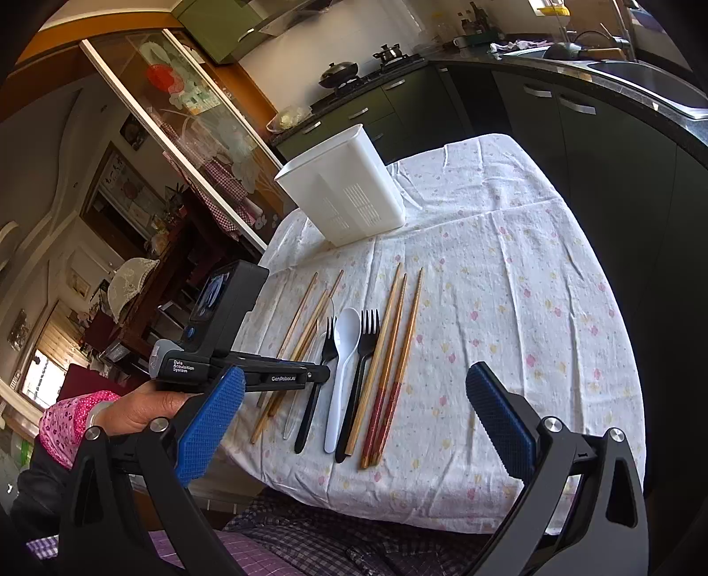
<question>Depth of the spot at (471, 414) from the viewer? Round it. Tell me briefly.</question>
<answer>The depth is 20 centimetres.</answer>
<question>I want to know how far the spot at (143, 131) is from the white slotted utensil holder @ (349, 195). Round it. Tell me briefly.</question>
<answer>Best guess: 315 centimetres.</answer>
<question>Q: distance between the spot at (562, 356) and the spot at (440, 395)? Round it. Tell me briefly.</question>
<answer>12 centimetres</answer>
